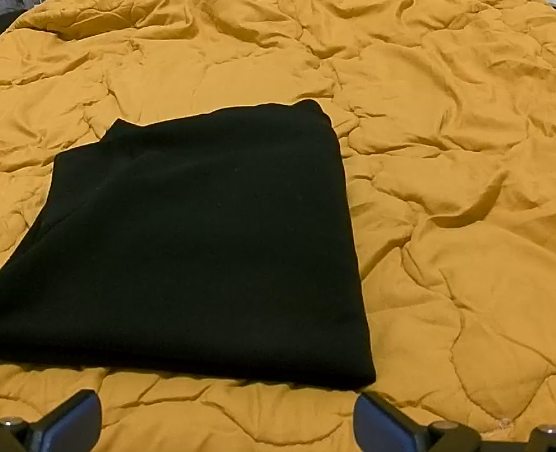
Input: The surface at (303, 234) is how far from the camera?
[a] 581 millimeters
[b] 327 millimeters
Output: b
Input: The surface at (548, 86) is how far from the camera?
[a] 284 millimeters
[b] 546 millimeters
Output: b
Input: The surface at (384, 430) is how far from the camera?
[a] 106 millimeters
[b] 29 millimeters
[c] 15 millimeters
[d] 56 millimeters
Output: a
